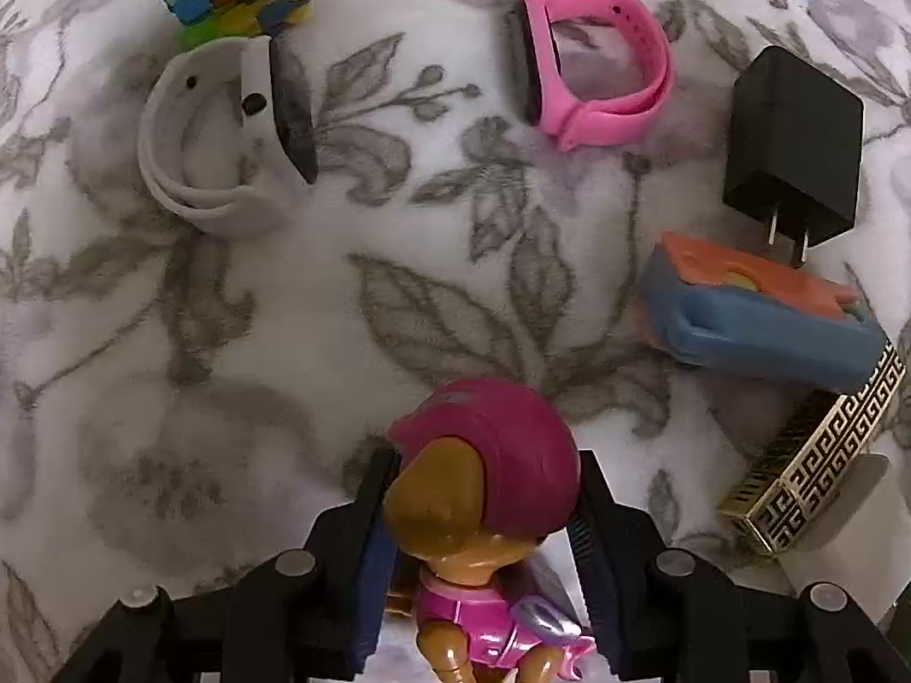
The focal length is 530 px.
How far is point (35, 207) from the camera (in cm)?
12.5
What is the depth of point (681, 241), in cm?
12.3
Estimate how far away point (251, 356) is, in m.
0.126
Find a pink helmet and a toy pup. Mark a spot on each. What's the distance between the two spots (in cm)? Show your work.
Pink helmet: pixel (530, 455), depth ≈ 9.2 cm
Toy pup: pixel (487, 482), depth ≈ 9.0 cm
Difference in the image plane ≈ 0.9 cm
Depth difference = 9.2 − 9.0 = 0.2 cm
Total distance = √(difference in the image plane² + depth difference²) = √(0.9² + 0.2²) = 0.9 cm
